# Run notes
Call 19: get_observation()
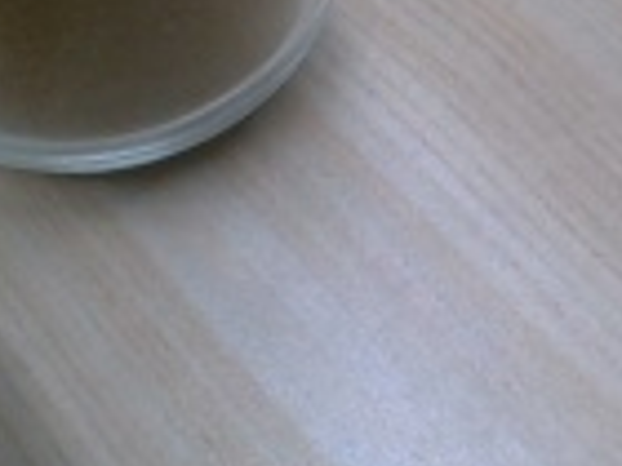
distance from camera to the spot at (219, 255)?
About 119 mm from the camera.
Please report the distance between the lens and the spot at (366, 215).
123 mm.
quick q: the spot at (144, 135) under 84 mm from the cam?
no
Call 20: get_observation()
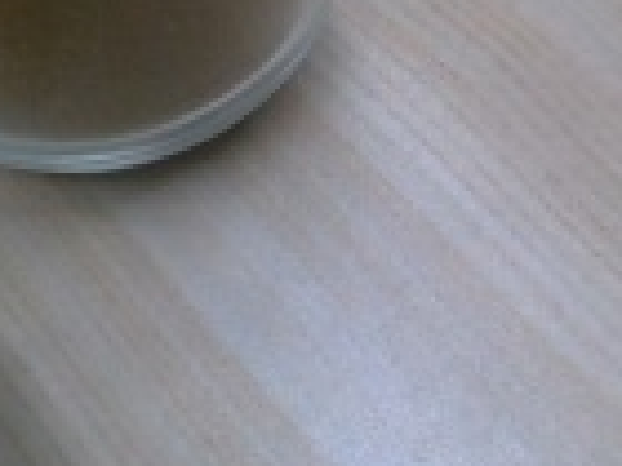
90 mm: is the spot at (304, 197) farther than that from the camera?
yes
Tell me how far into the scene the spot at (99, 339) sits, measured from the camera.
Around 120 mm.
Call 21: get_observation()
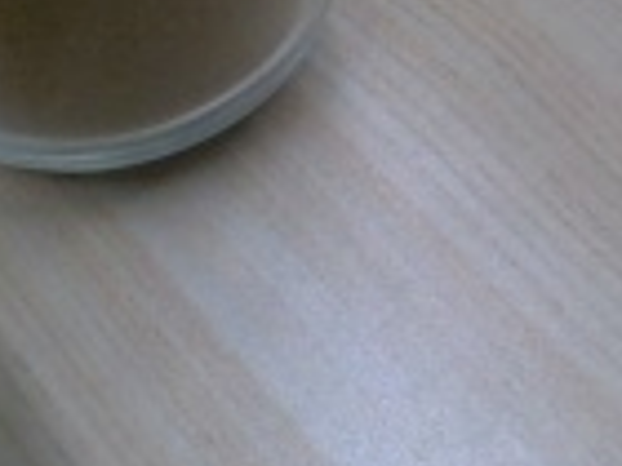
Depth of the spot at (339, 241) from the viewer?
Somewhere near 131 mm.
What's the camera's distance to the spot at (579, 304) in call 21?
The spot at (579, 304) in call 21 sits about 131 mm away.
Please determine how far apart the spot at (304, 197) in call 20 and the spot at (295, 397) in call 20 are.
It's about 29 mm.
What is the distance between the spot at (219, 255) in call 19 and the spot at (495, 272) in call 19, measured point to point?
My estimate is 34 mm.
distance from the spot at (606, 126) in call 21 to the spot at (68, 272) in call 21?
My estimate is 79 mm.
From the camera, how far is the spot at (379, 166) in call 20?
The spot at (379, 166) in call 20 sits about 135 mm away.
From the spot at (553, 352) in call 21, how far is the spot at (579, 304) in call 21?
roughly 8 mm
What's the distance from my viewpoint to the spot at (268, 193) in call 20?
The camera is 132 mm from the spot at (268, 193) in call 20.
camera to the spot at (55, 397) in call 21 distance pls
Roughly 117 mm from the viewpoint.
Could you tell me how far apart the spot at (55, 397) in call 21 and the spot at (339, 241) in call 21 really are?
I get 42 mm.
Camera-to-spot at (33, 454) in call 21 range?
Depth: 114 mm.
